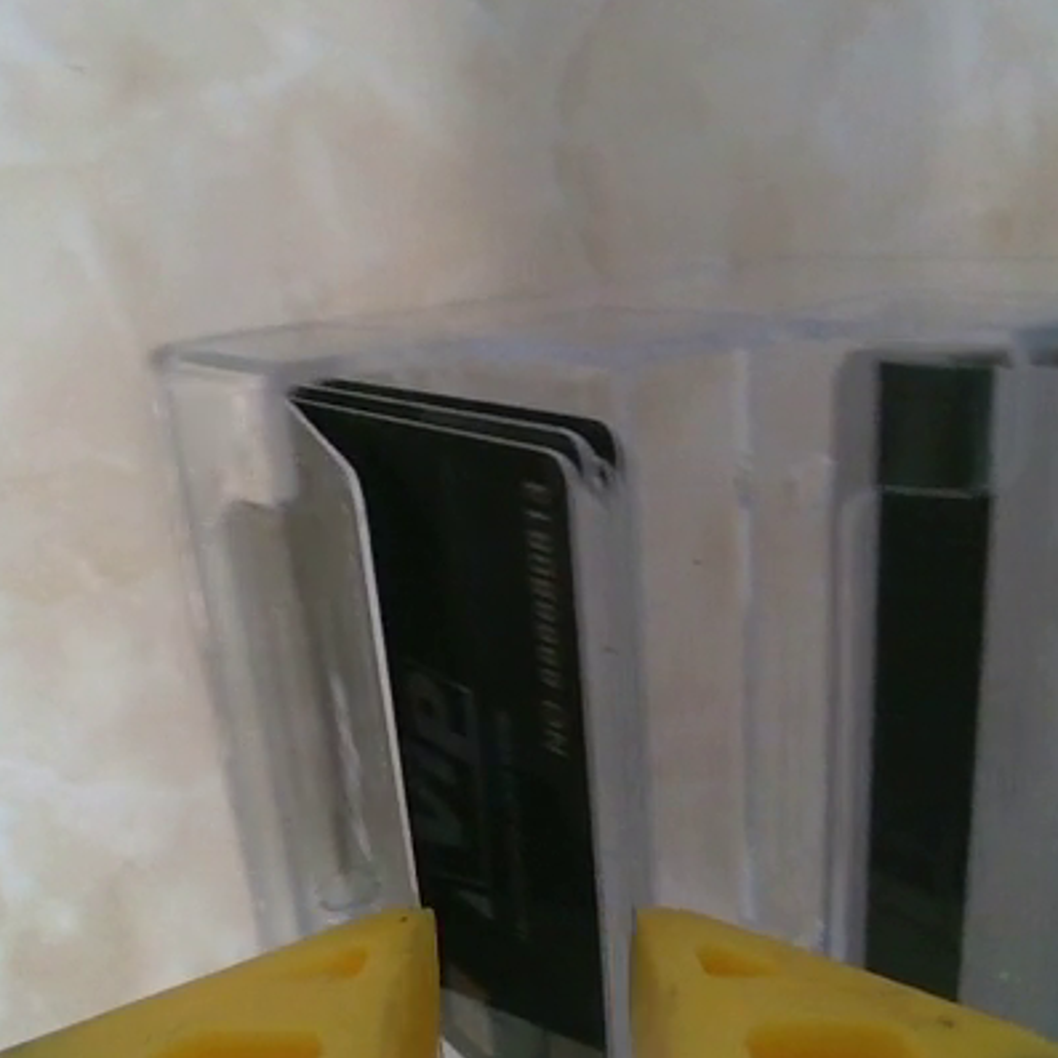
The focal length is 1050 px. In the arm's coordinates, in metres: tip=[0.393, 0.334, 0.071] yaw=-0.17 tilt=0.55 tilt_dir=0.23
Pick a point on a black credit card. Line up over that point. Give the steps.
Black credit card: at (518, 715)
Spot straight below the gripper: (457, 874)
Offset right in the picture ≈ 0.003 m
Offset up in the picture ≈ 0.019 m
Picture right, in the arm's axes = (cos(yaw), sin(yaw)) = (cos(-0.17), sin(-0.17)) = (0.986, -0.169)
Picture up, in the arm's axes = (-sin(yaw), cos(yaw)) = (0.169, 0.986)
Move = offset right · picture right + offset up · picture up = 0.003 · (0.986, -0.169) + 0.019 · (0.169, 0.986) = (0.006, 0.018) m
Target = tip + move = (0.393, 0.334) + (0.006, 0.018) = (0.399, 0.352) m
Length of the move = √(0.006² + 0.018²) = 0.019 m
Lined up before moving (within 0.02 m)? 0.019 < 0.02, so yes
